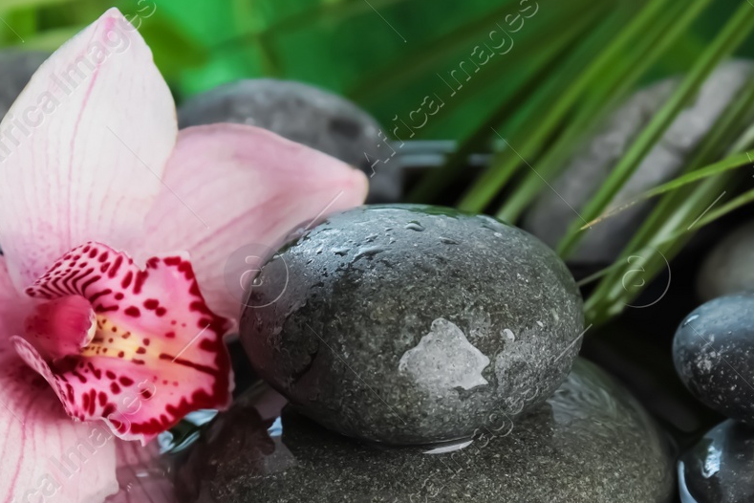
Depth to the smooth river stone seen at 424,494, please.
28.6 cm.

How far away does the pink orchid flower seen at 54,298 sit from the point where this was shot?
28.8 cm.

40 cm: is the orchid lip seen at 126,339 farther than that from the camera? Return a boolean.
False

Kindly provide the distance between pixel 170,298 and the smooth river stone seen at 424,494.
5.2 cm.

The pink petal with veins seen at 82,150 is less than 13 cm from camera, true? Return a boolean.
False

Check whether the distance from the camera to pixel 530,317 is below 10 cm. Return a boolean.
False

